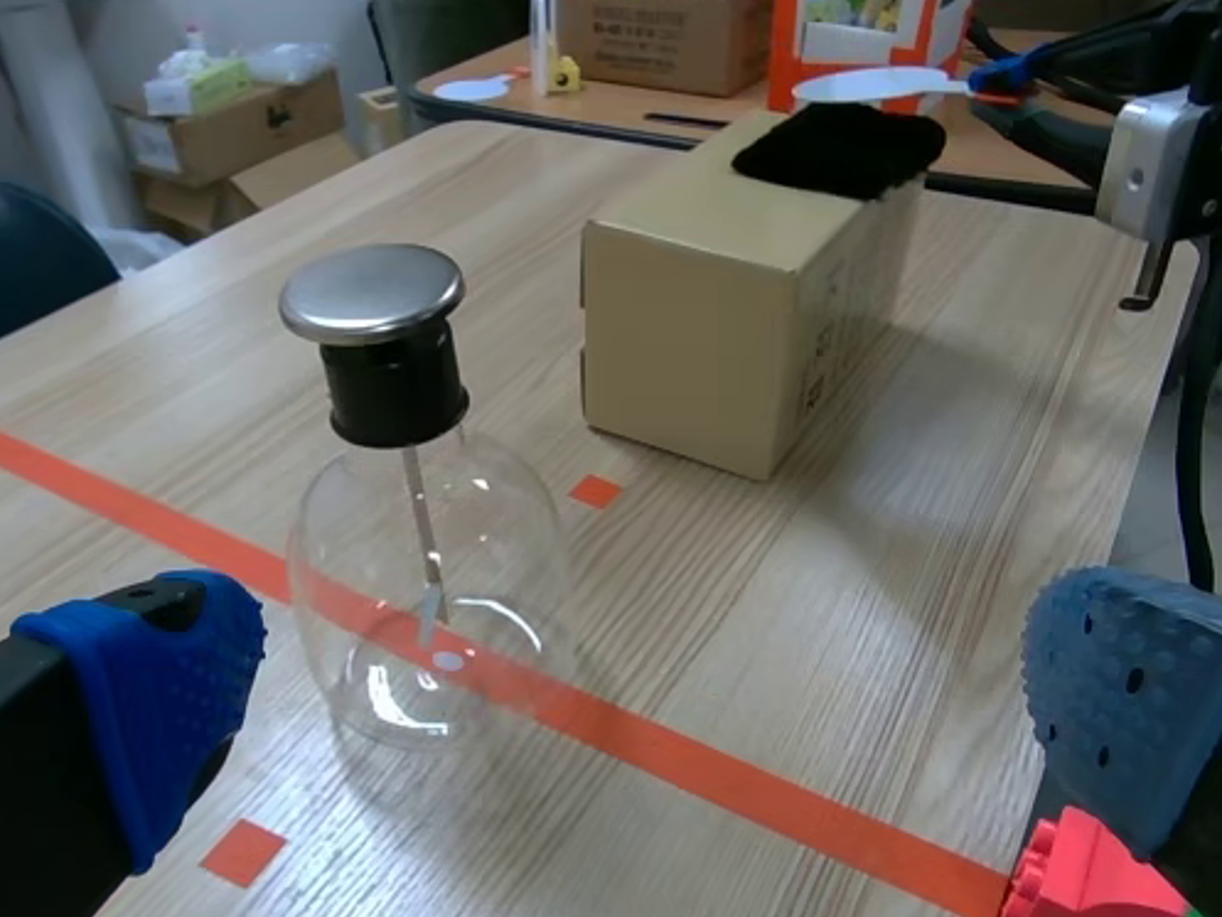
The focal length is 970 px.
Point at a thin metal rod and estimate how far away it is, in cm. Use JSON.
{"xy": [409, 453], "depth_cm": 27.3}
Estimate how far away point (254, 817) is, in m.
0.32
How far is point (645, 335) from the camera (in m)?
0.42
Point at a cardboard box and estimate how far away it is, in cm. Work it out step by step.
Position in the image: (738, 293)
Endpoints: (679, 454), (766, 185)
Size in the image = sqrt((766 - 679)^2 + (454 - 185)^2) = 283 px
Physical size ≈ 12.4 cm
Depth = focal length * physical size / size in the image = 970 * 12.4 / 283 = 42.5 cm
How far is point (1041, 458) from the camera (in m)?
0.45
